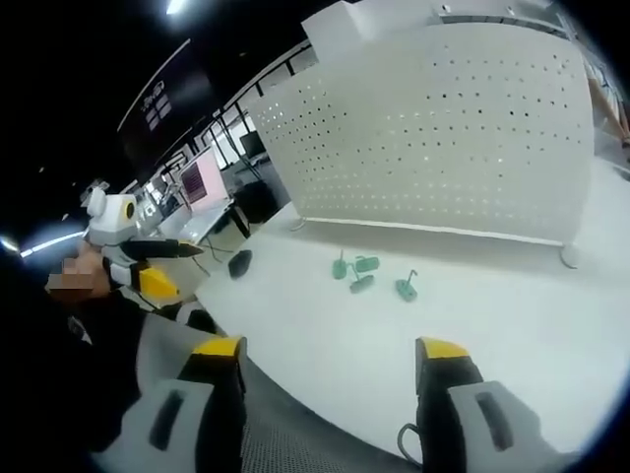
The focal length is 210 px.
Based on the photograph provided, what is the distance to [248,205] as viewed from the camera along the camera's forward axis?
2.684 meters

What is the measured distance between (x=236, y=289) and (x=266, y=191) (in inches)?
90.11

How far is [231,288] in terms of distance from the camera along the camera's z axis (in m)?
0.484

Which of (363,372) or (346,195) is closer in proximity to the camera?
(363,372)

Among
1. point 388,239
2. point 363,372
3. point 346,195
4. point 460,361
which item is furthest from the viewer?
point 346,195

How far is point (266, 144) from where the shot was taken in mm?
491

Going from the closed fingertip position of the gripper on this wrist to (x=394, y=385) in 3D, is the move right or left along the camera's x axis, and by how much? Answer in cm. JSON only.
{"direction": "right", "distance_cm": 6.9}

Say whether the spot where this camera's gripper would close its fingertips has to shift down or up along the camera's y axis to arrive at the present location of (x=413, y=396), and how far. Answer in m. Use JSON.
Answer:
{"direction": "down", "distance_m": 0.125}

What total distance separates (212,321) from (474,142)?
24.64 inches

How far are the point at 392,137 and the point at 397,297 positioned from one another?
263mm

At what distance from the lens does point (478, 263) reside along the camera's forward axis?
0.926 feet

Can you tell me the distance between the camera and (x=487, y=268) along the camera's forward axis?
0.876 ft

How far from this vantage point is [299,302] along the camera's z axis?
1.223 ft

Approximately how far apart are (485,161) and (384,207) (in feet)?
0.763

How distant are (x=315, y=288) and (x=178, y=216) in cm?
396.8

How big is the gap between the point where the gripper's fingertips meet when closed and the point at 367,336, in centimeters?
16.9

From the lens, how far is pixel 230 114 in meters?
4.502

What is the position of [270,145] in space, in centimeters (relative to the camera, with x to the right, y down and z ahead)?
(-15.0, -25.0, 48.5)

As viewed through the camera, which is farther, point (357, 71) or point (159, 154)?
point (159, 154)

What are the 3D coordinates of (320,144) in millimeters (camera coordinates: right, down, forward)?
(-16, -204, 403)

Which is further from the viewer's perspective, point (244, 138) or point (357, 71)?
point (244, 138)

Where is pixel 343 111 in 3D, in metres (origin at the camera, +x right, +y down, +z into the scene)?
(0.027, -0.235, 0.324)

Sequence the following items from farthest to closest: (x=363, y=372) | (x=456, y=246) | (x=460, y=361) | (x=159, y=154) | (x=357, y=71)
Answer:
(x=159, y=154) > (x=456, y=246) > (x=357, y=71) > (x=363, y=372) > (x=460, y=361)

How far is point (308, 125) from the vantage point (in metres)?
0.384

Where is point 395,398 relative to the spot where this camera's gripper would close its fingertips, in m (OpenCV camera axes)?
(0.068, 0.129, 0.058)

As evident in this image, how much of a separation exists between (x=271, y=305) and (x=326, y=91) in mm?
423

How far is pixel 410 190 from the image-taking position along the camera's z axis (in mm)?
362
